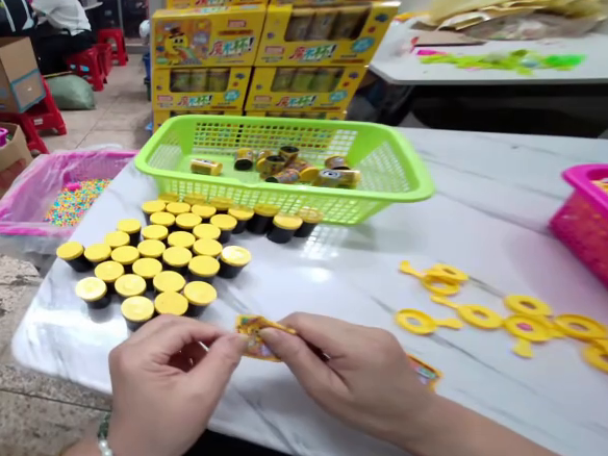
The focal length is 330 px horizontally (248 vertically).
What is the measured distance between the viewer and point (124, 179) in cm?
49.0

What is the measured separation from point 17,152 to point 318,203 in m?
1.418

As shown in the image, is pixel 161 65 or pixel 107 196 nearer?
pixel 107 196

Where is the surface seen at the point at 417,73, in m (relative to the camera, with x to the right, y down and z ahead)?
(0.266, -0.550, 1.170)

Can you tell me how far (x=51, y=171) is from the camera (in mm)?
553

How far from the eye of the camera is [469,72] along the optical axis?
1233mm

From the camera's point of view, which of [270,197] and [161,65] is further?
[161,65]

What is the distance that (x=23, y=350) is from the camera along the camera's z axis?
234mm

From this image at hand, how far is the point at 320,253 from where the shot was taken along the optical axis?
464 mm

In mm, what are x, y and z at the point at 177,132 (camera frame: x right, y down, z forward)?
(-191, -219, 541)

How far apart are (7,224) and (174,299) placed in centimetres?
34.5

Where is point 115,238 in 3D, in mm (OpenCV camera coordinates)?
(-193, 15, 331)

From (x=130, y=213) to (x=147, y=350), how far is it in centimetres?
31.0

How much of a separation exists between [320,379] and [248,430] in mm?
98

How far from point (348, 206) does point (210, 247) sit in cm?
18.8

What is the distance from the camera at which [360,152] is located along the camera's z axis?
632mm

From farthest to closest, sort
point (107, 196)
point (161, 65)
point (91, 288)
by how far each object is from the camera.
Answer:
point (161, 65) → point (107, 196) → point (91, 288)

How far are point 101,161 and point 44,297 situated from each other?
18.49 inches

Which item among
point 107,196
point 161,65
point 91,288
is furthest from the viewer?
point 161,65

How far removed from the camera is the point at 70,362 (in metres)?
0.247

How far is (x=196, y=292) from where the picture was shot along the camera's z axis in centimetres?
30.9

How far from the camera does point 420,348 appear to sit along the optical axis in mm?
400
